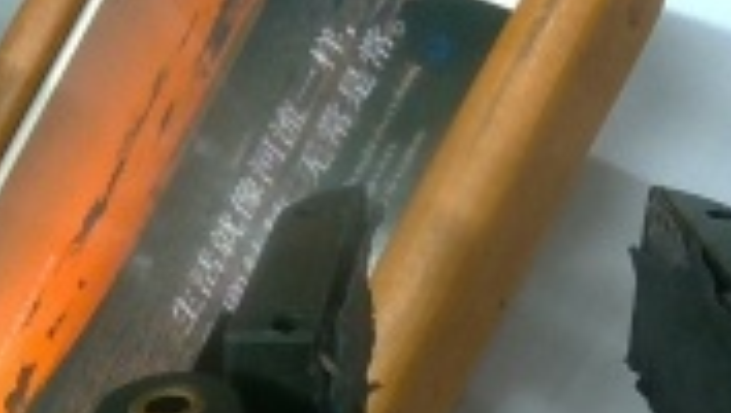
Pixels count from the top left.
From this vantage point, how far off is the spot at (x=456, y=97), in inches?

approximately 5.3 in

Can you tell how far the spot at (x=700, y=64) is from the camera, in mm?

approximately 179 mm

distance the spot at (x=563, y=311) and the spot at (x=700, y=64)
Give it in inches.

approximately 2.3 in

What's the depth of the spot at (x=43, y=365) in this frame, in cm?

approximately 16.5 cm

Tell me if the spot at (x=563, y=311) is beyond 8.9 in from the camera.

nope

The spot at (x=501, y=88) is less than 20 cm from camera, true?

yep

